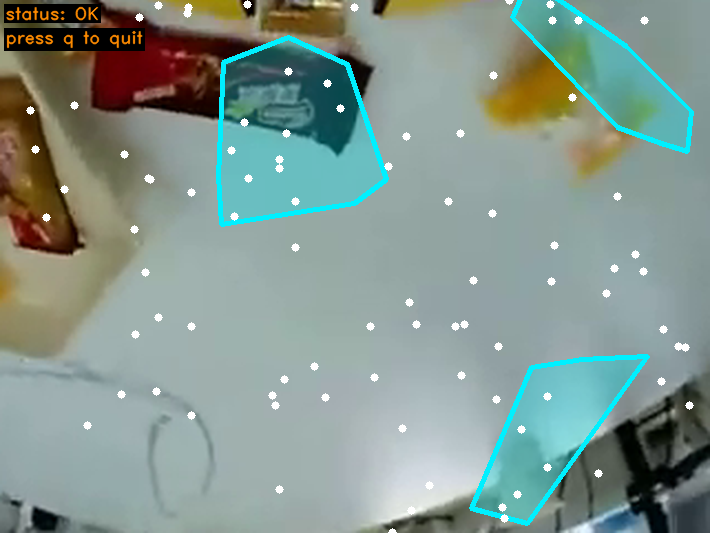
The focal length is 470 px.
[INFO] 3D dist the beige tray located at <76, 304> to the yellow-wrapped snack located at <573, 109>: 9.2 inches
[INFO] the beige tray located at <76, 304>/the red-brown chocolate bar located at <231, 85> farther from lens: the beige tray
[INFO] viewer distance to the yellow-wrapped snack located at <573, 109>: 6.1 inches
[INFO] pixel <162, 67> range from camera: 5.2 inches
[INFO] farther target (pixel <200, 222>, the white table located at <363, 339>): the white table located at <363, 339>
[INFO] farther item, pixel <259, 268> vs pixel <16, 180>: pixel <259, 268>
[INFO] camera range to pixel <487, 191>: 8.1 inches
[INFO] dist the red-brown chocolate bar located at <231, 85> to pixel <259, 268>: 4.0 inches
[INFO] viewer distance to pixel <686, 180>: 8.5 inches
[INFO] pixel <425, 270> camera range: 9.4 inches
